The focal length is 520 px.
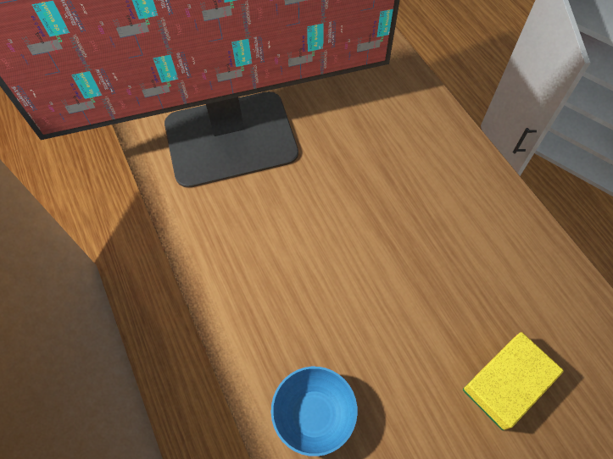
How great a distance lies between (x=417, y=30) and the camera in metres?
2.30

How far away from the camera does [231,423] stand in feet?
4.99

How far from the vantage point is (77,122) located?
803mm

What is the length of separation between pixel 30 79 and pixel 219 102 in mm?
276

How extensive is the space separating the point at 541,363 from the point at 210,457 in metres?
1.08

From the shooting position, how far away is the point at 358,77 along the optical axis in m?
1.01

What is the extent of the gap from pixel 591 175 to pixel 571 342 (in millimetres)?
1368

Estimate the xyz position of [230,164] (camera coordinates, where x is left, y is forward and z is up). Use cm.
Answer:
(13.3, 90.2, 11.3)

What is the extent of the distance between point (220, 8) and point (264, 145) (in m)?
0.27

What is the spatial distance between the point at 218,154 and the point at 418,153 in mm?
354

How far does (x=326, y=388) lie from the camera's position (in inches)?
28.31

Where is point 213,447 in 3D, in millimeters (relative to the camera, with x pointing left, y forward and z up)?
(270, 1491, -632)

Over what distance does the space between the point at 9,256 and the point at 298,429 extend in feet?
2.25

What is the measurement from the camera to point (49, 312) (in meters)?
1.09

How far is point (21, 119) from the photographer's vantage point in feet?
6.83

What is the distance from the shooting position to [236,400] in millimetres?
723

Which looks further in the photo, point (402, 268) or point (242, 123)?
point (242, 123)

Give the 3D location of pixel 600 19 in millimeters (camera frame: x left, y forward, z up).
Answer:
(-864, 1520, 616)

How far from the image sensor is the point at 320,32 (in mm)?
782
